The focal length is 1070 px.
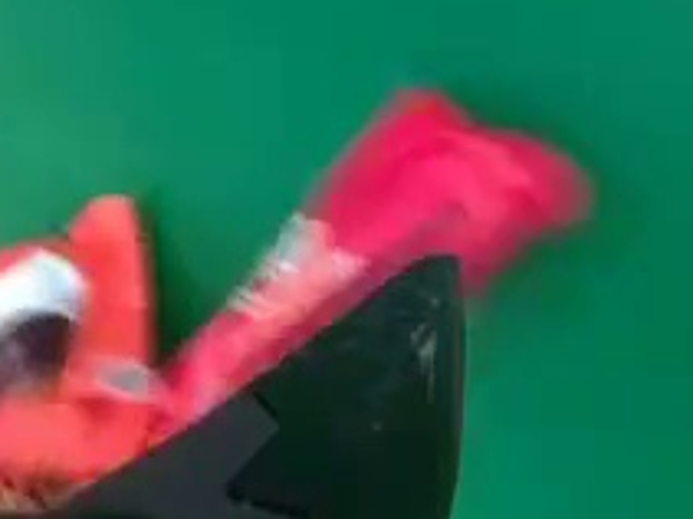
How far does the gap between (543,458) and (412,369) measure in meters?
0.118

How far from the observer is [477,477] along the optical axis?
0.642 feet

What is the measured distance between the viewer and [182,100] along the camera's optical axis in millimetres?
219

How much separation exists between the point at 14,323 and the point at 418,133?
78 mm

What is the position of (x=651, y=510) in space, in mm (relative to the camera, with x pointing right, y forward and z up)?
(53, 183, -43)

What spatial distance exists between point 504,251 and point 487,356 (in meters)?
0.020

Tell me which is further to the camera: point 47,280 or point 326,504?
point 47,280

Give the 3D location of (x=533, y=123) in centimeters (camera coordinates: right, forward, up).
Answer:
(3.4, 18.8, 2.5)

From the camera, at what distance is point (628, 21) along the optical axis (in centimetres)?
18.0

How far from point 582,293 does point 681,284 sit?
0.058ft

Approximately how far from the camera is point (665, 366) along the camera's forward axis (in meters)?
0.180

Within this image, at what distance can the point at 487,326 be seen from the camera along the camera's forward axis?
0.194 metres

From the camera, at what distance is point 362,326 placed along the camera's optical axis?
0.086 metres

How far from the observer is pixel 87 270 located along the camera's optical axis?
207mm

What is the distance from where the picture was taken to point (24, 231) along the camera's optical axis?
235 millimetres

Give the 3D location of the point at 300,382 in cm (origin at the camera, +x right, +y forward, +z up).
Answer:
(-0.3, 7.7, -0.8)

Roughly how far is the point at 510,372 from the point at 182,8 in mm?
98

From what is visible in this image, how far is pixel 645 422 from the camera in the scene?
0.182 metres

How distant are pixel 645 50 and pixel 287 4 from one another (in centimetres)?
7.1
